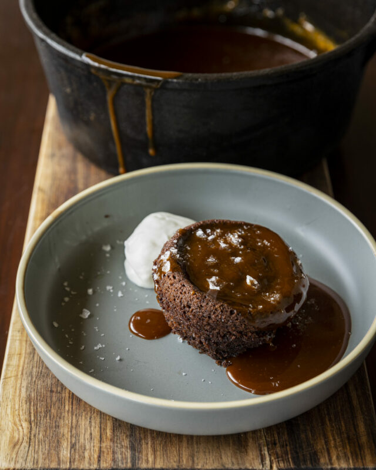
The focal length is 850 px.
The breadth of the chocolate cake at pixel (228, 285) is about 69 millimetres.
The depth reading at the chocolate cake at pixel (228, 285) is 380 millimetres.
